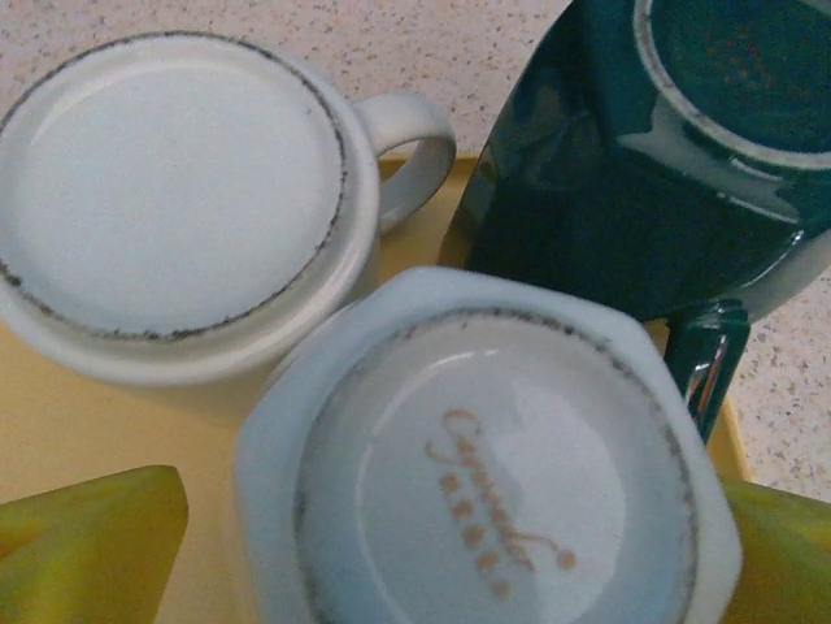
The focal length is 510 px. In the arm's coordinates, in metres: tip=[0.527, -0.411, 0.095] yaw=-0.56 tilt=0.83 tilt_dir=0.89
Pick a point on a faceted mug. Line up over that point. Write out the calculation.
Faceted mug: pixel (494, 480)
Where the gripper would land: (422, 497)
Error right in the picture: about 0.003 m
Error up in the picture: about 0.002 m
Picture right, in the arm's axes = (cos(yaw), sin(yaw)) = (cos(-0.56), sin(-0.56)) = (0.847, -0.531)
Picture up, in the arm's axes = (-sin(yaw), cos(yaw)) = (0.531, 0.847)
Move = error right * picture right + error up * picture up = 0.003 * (0.847, -0.531) + 0.002 * (0.531, 0.847) = (0.004, 0.000) m
New position = tip + move = (0.527, -0.411) + (0.004, 0.000) = (0.531, -0.411) m
Distance to move = sqrt(0.004^2 + 0.000^2) = 0.004 m
Already lined up (within 0.02 m)? 0.004 < 0.02, so yes
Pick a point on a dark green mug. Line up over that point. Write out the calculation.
Dark green mug: pixel (610, 208)
Where the gripper would land: (422, 497)
Error right in the picture: about 0.030 m
Error up in the picture: about 0.047 m
Picture right, in the arm's axes = (cos(yaw), sin(yaw)) = (cos(-0.56), sin(-0.56)) = (0.847, -0.531)
Picture up, in the arm's axes = (-sin(yaw), cos(yaw)) = (0.531, 0.847)
Move = error right * picture right + error up * picture up = 0.030 * (0.847, -0.531) + 0.047 * (0.531, 0.847) = (0.050, 0.024) m
New position = tip + move = (0.527, -0.411) + (0.050, 0.024) = (0.577, -0.387) m
Distance to move = sqrt(0.050^2 + 0.024^2) = 0.055 m
Already lined up (within 0.02 m)? 0.055 >= 0.02, so no
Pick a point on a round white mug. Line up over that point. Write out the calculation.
Round white mug: pixel (177, 194)
Where the gripper would land: (422, 497)
Error right in the picture: about -0.049 m
Error up in the picture: about 0.054 m
Picture right, in the arm's axes = (cos(yaw), sin(yaw)) = (cos(-0.56), sin(-0.56)) = (0.847, -0.531)
Picture up, in the arm's axes = (-sin(yaw), cos(yaw)) = (0.531, 0.847)
Move = error right * picture right + error up * picture up = -0.049 * (0.847, -0.531) + 0.054 * (0.531, 0.847) = (-0.013, 0.072) m
New position = tip + move = (0.527, -0.411) + (-0.013, 0.072) = (0.514, -0.339) m
Distance to move = sqrt((-0.013)^2 + 0.072^2) = 0.073 m
Already lined up (within 0.02 m)? 0.073 >= 0.02, so no
